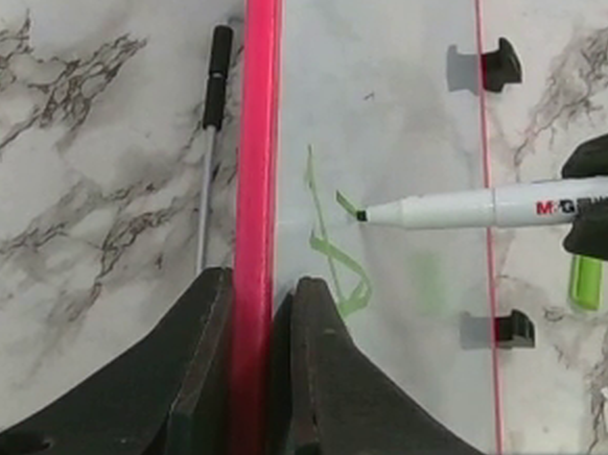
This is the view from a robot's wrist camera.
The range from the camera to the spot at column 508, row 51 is 44.3 centimetres.
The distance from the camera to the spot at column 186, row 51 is 41.6 centimetres.
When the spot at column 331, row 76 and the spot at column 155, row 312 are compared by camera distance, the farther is the spot at column 155, row 312.
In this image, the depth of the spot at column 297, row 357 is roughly 10.5 centimetres.
